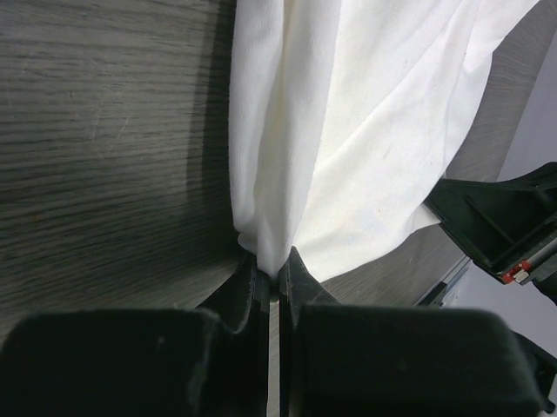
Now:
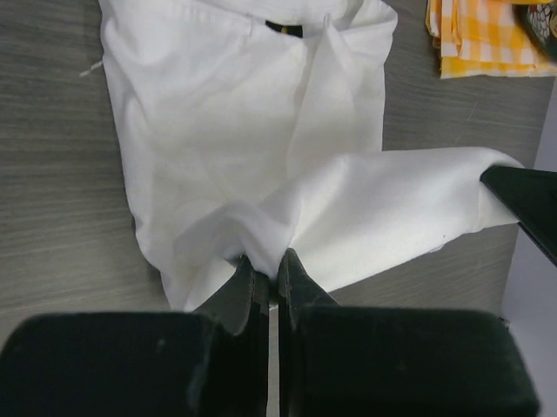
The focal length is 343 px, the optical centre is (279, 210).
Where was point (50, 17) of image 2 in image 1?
out of view
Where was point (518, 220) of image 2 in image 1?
moved
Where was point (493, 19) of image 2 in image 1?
out of view
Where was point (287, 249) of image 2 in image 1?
moved
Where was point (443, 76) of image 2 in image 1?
out of view
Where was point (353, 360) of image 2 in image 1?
on the gripper
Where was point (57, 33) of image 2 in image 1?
out of view
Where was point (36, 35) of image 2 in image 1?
out of view
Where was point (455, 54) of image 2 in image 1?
out of view
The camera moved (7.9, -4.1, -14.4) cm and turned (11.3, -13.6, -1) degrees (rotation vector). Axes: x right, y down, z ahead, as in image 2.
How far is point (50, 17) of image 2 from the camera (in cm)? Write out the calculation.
Same point in image 1: out of view, so can't triangulate
Depth by eye ≈ 18.6 cm
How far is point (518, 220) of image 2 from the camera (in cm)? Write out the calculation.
Same point in image 1: it moved, so can't triangulate
Depth by eye ≈ 22.0 cm
